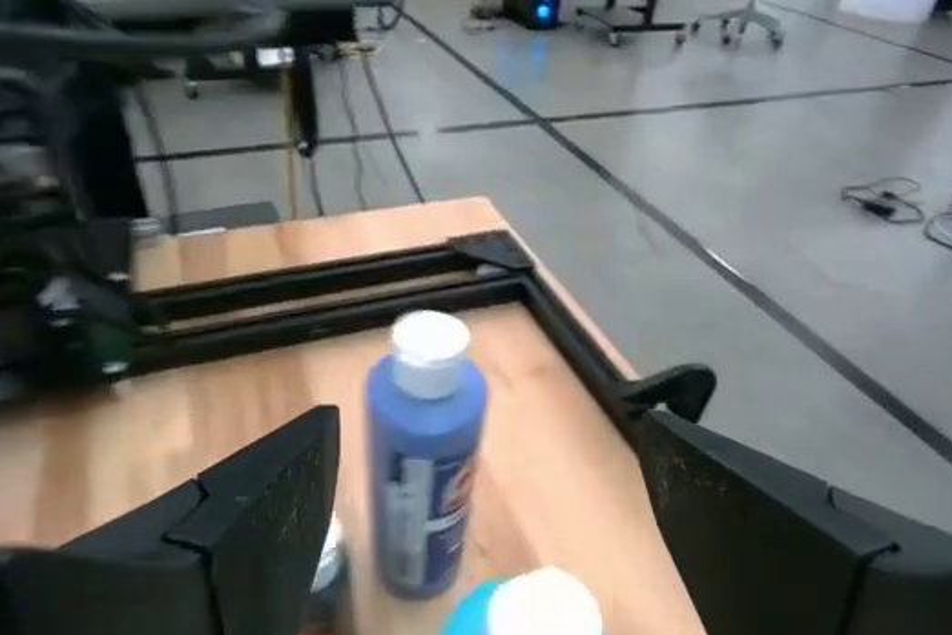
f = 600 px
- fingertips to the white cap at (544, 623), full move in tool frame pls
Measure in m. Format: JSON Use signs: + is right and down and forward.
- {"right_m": 0.015, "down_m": 0.062, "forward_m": 0.015}
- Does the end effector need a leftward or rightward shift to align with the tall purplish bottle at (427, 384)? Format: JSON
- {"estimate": "left"}
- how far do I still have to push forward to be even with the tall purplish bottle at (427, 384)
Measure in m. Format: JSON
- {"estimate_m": 0.102}
